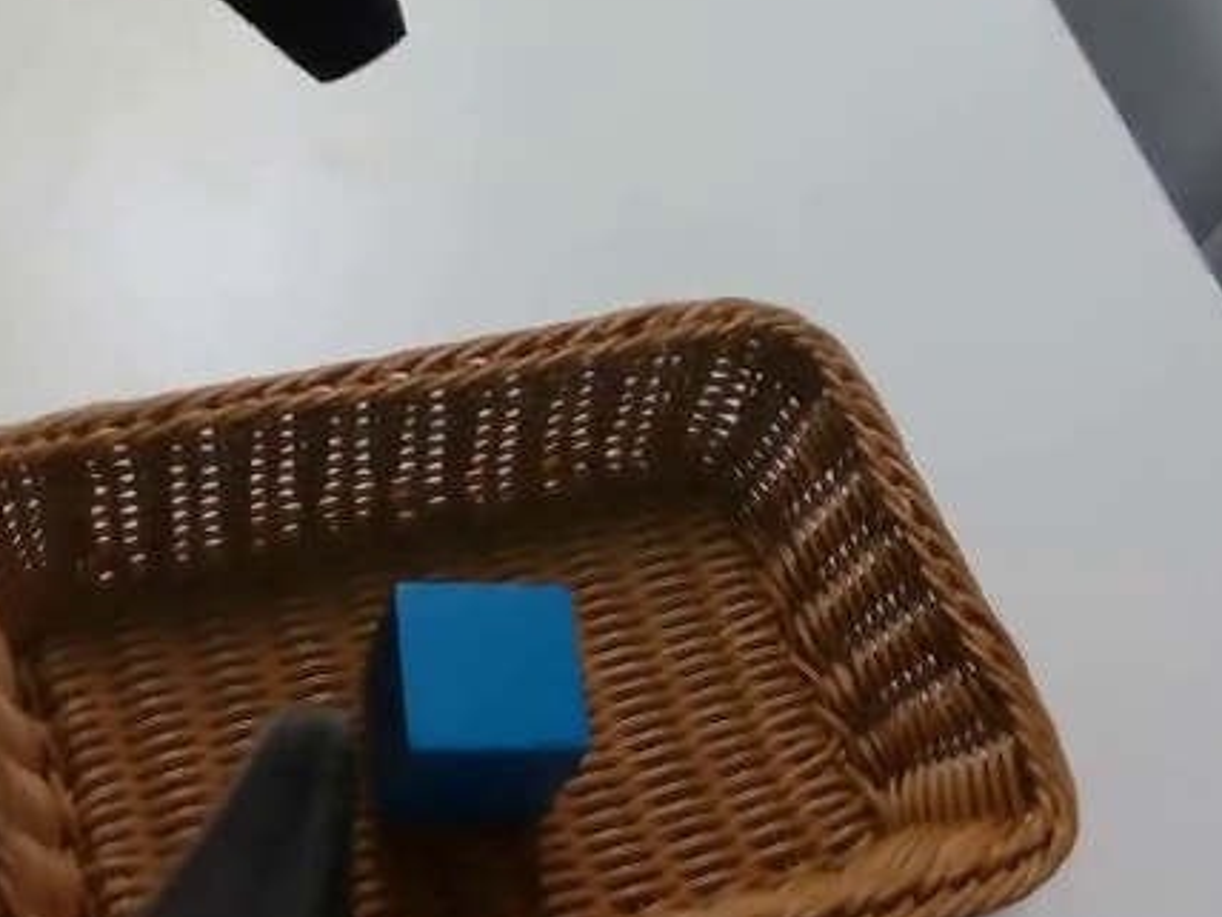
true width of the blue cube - 2.5 inches
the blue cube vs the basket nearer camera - the blue cube
